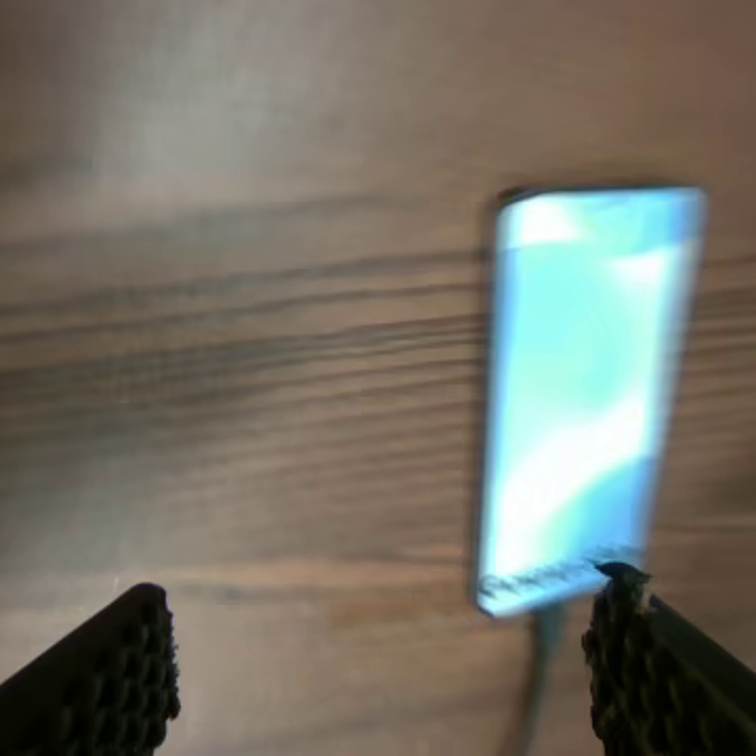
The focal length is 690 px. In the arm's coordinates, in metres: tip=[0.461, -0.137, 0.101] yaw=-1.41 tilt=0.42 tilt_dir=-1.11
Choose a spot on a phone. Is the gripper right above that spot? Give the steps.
Phone: pixel (597, 253)
Spot straight below the gripper: (204, 376)
Gap right in the image ~ 0.125 m
Gap up in the image ~ 0.029 m
Image right, in the arm's axes = (cos(yaw), sin(yaw)) = (cos(-1.41), sin(-1.41)) = (0.160, -0.987)
Image up, in the arm's axes = (-sin(yaw), cos(yaw)) = (0.987, 0.160)
Move = gap right * image right + gap up * image up = 0.125 * (0.160, -0.987) + 0.029 * (0.987, 0.160) = (0.049, -0.119) m
Target = tip + move = (0.461, -0.137) + (0.049, -0.119) = (0.510, -0.256) m
Length of the move = sqrt(0.049**2 + (-0.119)**2) = 0.129 m
Lined up (within 0.02 m)? 0.129 >= 0.02, so no
